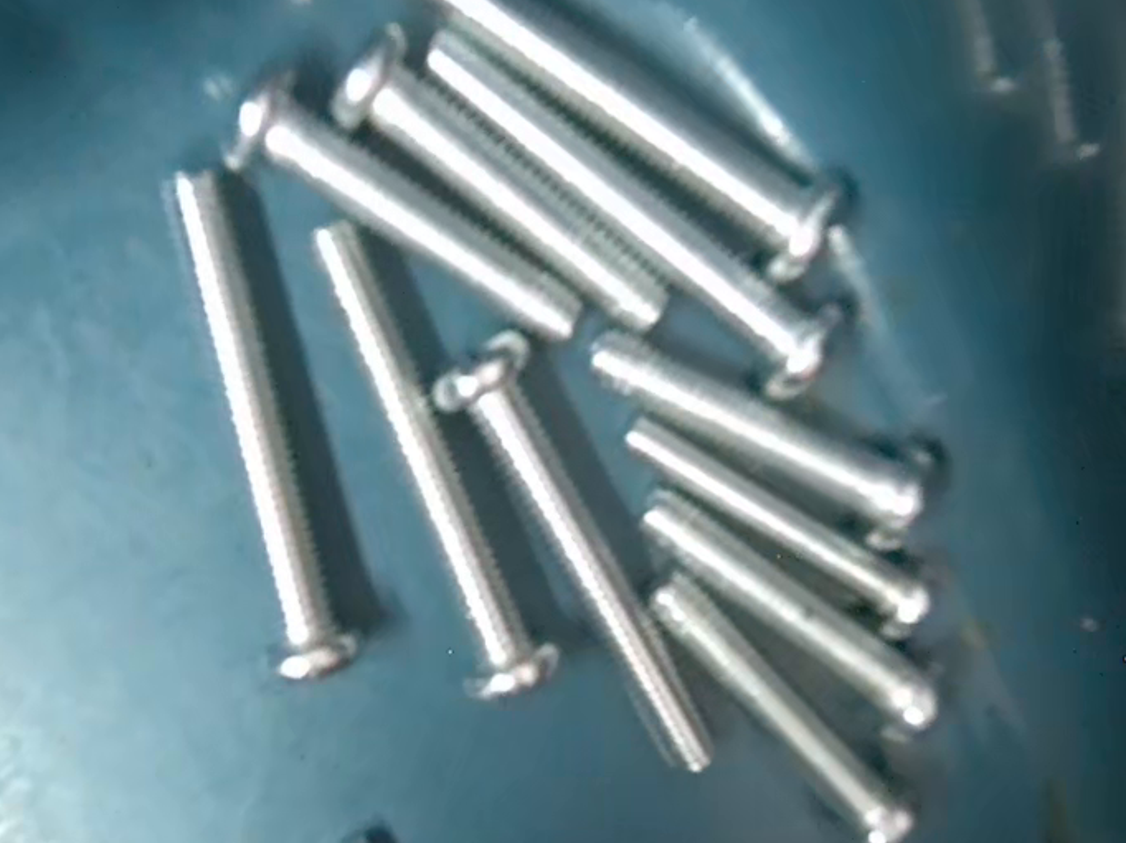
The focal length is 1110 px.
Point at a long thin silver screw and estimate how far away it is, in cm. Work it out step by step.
Position in the image: (477, 391)
Edge pixels: (473, 360), (691, 698)
Apparent size = √((691 - 473)² + (698 - 360)²) = 402 px
Actual size ≈ 3.8 cm
Depth = focal length × actual size / apparent size = 1110 × 3.8 / 402 = 10.5 cm
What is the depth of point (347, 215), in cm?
10.0
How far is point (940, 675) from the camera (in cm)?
11.2
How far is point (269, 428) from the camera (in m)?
0.101
